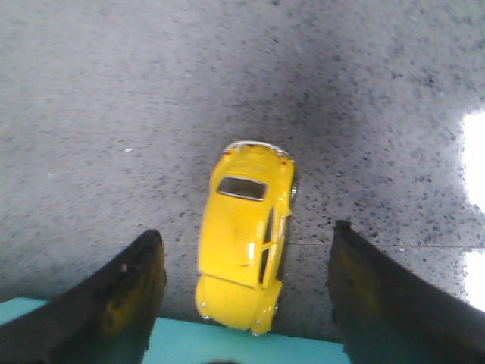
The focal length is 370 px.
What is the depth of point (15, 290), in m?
0.300
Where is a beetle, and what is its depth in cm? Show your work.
Location: (244, 236)
Edge pixels: (231, 326), (258, 142)
Span in pixels = √((258 − 231)² + (326 − 142)²) = 186 px
Physical span ≈ 9.9 cm
Distance from the camera = focal length × physical span ÷ span in pixels = 370 × 9.9 ÷ 186 = 19.7 cm
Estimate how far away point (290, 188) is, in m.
0.199
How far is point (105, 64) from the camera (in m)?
0.251
